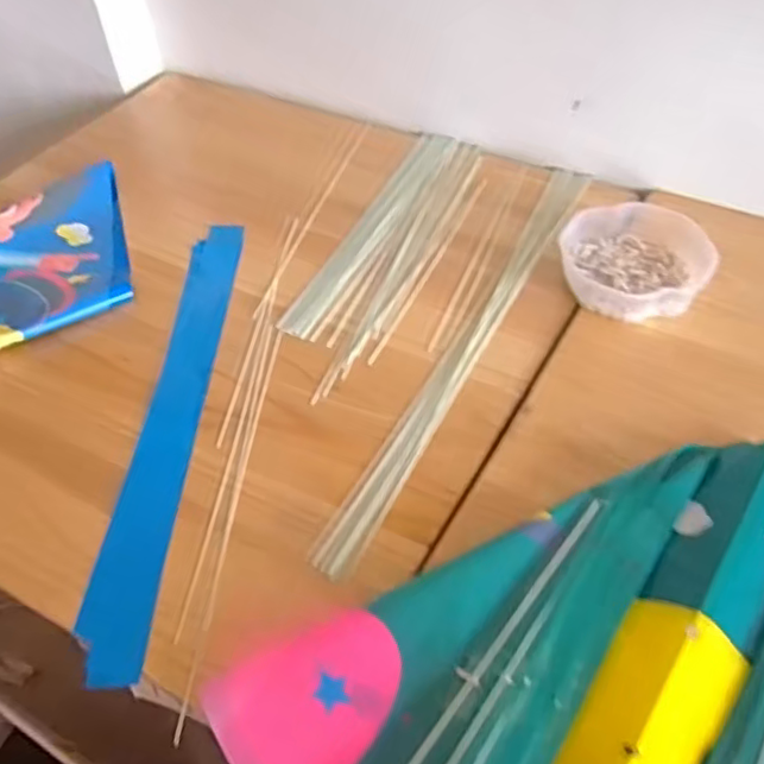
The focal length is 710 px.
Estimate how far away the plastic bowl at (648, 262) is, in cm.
77.1
